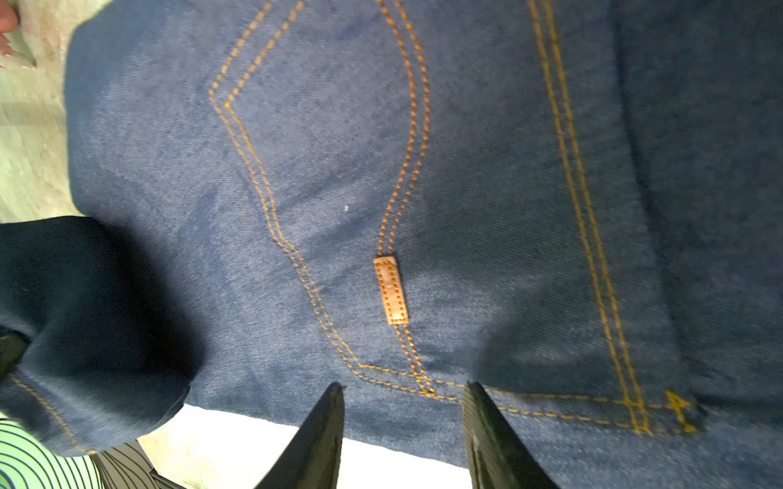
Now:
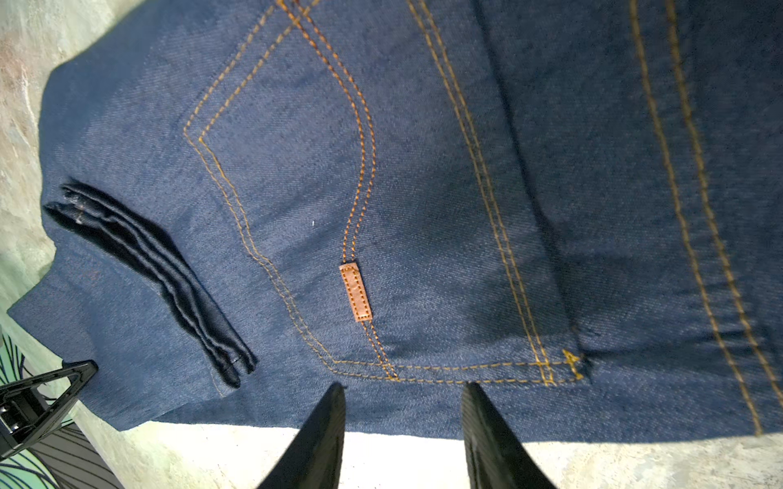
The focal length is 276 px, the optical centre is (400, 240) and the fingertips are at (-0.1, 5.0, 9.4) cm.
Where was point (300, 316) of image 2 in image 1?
[325, 311]
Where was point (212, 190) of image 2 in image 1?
[239, 165]
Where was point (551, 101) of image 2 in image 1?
[696, 49]
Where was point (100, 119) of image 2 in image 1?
[120, 80]
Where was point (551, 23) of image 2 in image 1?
out of view
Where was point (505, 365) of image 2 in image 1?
[579, 399]
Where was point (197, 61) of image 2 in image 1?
[226, 5]
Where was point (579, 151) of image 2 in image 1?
[736, 119]
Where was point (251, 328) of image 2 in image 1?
[270, 319]
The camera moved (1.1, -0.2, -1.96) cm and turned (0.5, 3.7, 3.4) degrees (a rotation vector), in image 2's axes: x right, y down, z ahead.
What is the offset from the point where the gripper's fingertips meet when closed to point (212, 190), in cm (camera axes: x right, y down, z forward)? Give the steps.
Same point in image 1: (239, 165)
Lens distortion: small, but non-square pixels can throw off triangulation
Depth: about 14.0 cm
Right of the camera: about -9.6 cm
Down from the camera: about -2.4 cm
From the fingertips = (right, down, depth) - fingertips = (-9.6, -2.4, 14.0) - (-0.1, 5.0, 9.4) = (-9.5, -7.4, 4.6) cm
If I closed now, would that point be between the fingertips? no
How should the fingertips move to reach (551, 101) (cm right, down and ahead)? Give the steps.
Same point in image 1: (696, 49)
Lens distortion: small
Corrected for the turn = (696, 49) rotated by (-0.5, -3.7, -3.4) degrees = (648, 49)
Parallax in x = 648 - 551 = 97 px
Pixels from centre = 648 - 400 = 248 px
Depth = (focal length * move right - pixels from centre * move ahead) / parallax = (276 * 1.1 - 248 * (-1.96)) / 97 = (303.6 - (-486.08)) / 97 = 789.68 / 97 = 8.1 cm
Right of the camera: about 4.4 cm
Down from the camera: about -3.9 cm
From the fingertips = (right, down, depth) - fingertips = (4.4, -3.9, 8.1) - (-0.1, 5.0, 9.4) = (4.5, -8.9, -1.3) cm
If I closed now, would that point be between the fingertips? no
